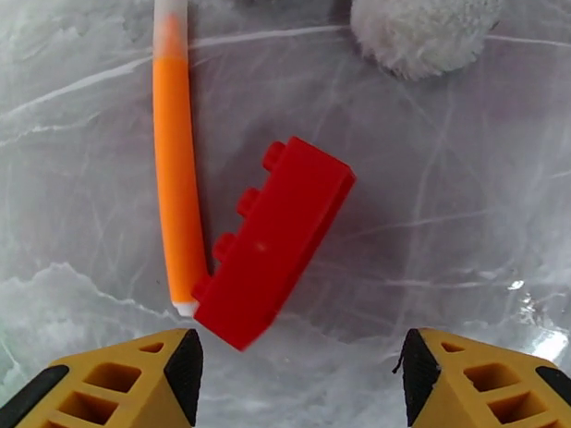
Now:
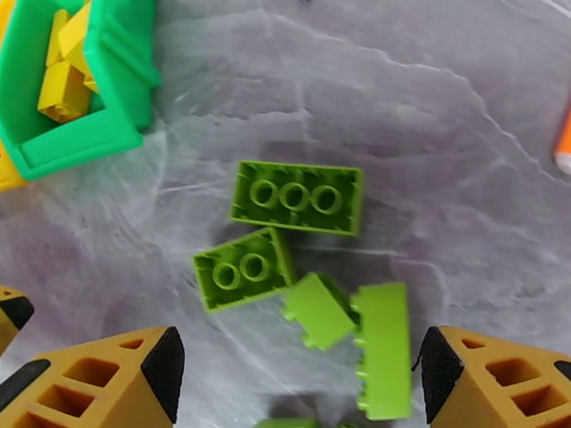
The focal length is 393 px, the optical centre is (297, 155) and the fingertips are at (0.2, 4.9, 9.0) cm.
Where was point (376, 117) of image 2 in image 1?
[45, 345]
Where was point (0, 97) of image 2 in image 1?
out of view
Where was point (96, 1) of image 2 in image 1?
out of view
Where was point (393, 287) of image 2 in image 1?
out of view
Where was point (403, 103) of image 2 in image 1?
[48, 322]
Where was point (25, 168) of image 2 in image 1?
out of view
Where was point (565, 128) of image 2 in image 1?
[166, 257]
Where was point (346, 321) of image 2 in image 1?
out of view
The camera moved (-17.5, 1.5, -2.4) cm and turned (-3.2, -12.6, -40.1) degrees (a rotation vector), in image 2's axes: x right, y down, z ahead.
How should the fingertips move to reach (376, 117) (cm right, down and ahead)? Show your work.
Match in image 1: (45, 345)
Lens distortion: too large to triangulate
Estimated depth ≈ 21.1 cm
Right of the camera = (x - centre x) · depth / focal length = (376 - 297) · 21.1 / 393 = 4.2 cm
Down from the camera = (y - centre y) · depth / focal length = (117 - 155) · 21.1 / 393 = -2.0 cm
From the fingertips = (right, down, depth) - fingertips = (4.2, -2.0, 21.1) - (0.2, 4.9, 9.0) = (4.0, -6.9, 12.1) cm
Between the fingers? no
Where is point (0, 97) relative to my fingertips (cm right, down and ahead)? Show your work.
Match in image 1: out of view, so can't triangulate
Estimated depth ≈ 21.4 cm
Right of the camera ≈ -21.5 cm
Down from the camera ≈ -4.2 cm
From the fingertips = (right, down, depth) - fingertips = (-21.5, -4.2, 21.4) - (0.2, 4.9, 9.0) = (-21.7, -9.1, 12.4) cm
Between the fingers? no
